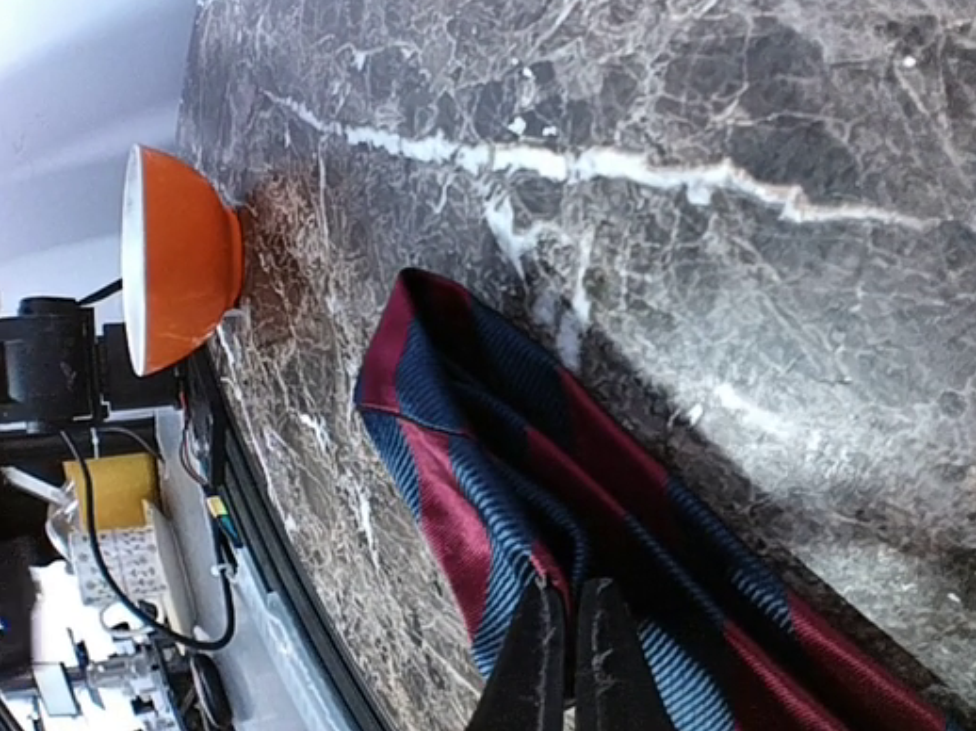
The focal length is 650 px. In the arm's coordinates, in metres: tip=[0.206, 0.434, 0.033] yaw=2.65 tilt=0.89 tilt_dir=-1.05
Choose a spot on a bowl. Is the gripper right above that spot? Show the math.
Bowl: at (179, 259)
Spot straight below the gripper: (659, 564)
Offset right in the image ≈ -0.240 m
Offset up in the image ≈ 0.060 m
Image right, in the arm's axes = (cos(yaw), sin(yaw)) = (cos(2.65), sin(2.65)) = (-0.882, 0.472)
Image up, in the arm's axes = (-sin(yaw), cos(yaw)) = (-0.472, -0.882)
Move = offset right × image right + offset up × image up = -0.240 × (-0.882, 0.472) + 0.060 × (-0.472, -0.882) = (0.183, -0.166) m
New position = tip + move = (0.206, 0.434) + (0.183, -0.166) = (0.389, 0.268) m
Length of the move = √(0.183² + (-0.166)²) = 0.247 m
Lined up (within 0.02 m)? 0.247 ≥ 0.02, so no
